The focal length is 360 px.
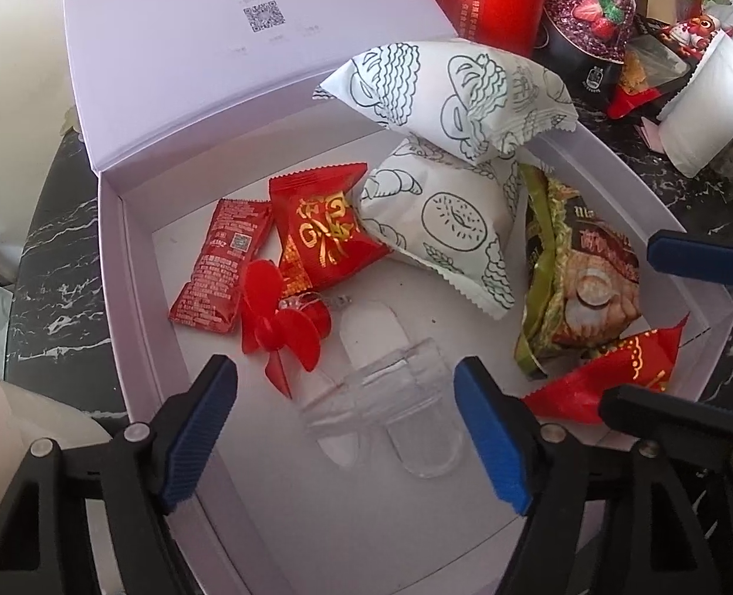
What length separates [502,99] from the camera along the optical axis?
10.4 centimetres

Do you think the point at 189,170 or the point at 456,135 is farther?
the point at 189,170

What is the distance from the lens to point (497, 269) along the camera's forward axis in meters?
0.138

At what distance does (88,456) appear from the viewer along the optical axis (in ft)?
0.207

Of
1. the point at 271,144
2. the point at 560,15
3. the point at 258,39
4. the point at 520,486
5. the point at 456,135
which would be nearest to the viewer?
the point at 520,486

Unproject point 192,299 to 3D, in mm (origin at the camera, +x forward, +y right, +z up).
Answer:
(157, -82, -2)

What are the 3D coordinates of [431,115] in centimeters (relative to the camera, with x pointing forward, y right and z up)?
(12.1, 2.5, 6.8)

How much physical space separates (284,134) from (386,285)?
0.100 metres

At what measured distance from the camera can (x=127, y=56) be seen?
125mm

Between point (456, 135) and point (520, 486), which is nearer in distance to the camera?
point (520, 486)

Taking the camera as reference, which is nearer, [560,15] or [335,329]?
[335,329]

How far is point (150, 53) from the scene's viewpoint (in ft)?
0.421

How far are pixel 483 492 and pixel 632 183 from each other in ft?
0.509

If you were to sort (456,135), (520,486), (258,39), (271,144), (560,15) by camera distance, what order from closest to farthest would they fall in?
(520,486)
(456,135)
(258,39)
(271,144)
(560,15)

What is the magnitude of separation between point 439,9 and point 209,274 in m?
0.212

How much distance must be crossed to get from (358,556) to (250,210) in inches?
6.92

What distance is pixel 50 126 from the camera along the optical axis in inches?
12.30

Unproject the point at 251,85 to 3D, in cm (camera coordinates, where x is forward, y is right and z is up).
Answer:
(14.8, -5.6, 10.3)

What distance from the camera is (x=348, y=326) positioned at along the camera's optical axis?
159 mm

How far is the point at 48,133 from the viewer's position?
1.037 feet

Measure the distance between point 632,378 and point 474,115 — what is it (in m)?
0.115

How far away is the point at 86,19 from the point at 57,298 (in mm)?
176

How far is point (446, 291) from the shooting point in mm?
165
